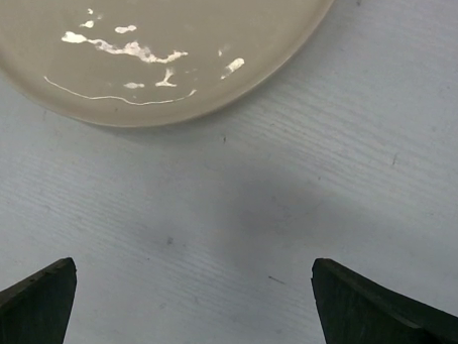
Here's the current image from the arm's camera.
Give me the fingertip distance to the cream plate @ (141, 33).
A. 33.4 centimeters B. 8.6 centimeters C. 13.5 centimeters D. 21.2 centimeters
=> C.
